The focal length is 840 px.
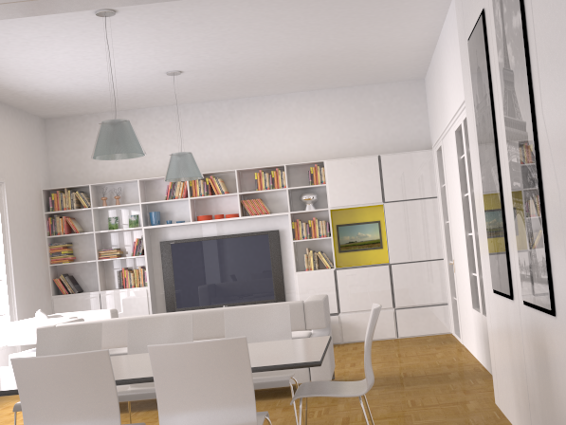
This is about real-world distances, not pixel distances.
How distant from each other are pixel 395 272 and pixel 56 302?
4.62 m

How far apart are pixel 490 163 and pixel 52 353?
3345mm

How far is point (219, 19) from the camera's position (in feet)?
25.8

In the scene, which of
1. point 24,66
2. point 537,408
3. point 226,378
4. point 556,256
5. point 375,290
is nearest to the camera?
point 556,256

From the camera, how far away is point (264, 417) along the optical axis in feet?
14.0

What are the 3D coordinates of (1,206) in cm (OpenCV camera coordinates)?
(-339, -7, 1041)

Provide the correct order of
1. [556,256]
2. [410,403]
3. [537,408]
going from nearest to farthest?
[556,256] < [537,408] < [410,403]

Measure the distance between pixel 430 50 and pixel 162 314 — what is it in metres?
4.60

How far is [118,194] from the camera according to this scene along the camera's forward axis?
11904mm

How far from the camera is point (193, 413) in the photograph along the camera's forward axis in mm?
4030

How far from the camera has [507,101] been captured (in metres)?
4.48

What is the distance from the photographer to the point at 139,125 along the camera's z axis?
11993 millimetres

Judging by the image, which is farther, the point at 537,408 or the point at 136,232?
the point at 136,232

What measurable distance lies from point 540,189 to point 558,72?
0.70m

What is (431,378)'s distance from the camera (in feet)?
25.3

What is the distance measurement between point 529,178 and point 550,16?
0.92m

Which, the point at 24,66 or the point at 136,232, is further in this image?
the point at 136,232

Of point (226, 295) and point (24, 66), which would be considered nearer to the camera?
point (24, 66)

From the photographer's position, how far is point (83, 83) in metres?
10.1

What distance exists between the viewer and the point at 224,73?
10.2 m

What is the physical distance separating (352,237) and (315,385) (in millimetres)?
6595

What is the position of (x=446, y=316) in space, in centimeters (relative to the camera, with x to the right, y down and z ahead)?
(218, 139, 1108)

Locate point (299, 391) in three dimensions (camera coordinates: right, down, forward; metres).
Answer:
(0.10, 1.05, 4.91)
